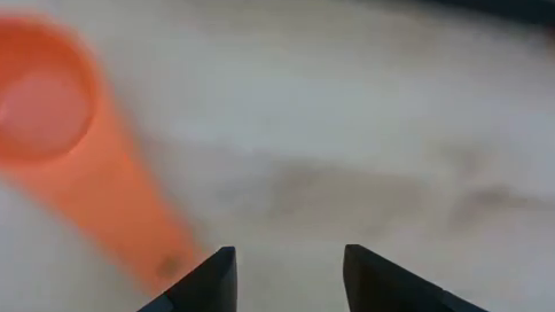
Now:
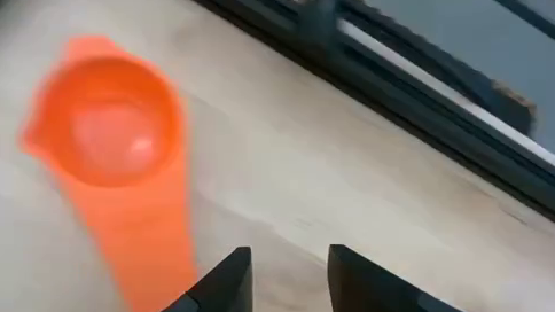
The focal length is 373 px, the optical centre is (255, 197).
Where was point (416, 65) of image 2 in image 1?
out of view
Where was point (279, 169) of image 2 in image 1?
[220, 82]
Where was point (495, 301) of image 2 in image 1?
[476, 139]
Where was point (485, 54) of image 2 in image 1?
out of view
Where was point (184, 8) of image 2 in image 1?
out of view
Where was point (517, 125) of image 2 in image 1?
out of view
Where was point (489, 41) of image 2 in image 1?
out of view
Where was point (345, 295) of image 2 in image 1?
on the gripper
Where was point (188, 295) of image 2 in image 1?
on the gripper
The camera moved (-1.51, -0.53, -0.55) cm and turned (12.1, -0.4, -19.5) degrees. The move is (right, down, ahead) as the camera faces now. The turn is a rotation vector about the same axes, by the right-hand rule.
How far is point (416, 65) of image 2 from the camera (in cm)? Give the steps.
Same point in image 1: out of view, so can't triangulate
Estimated depth ≈ 21.8 cm
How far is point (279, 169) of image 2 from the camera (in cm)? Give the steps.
Same point in image 1: (220, 82)
Lens distortion: small
With the camera's turn undone = (220, 82) rotated by (-12.1, 0.4, 19.5) degrees = (250, 158)
Shift in x = 250 - 279 = -29 px
Pixels from centre = 250 - 255 = -5 px
Depth = (focal length * move right - pixels from centre * move ahead) / shift = (373 * (-1.51) - (-5) * (-0.55)) / (-29) = (-563.23 - 2.75) / (-29) = -565.98 / (-29) = 19.5 cm
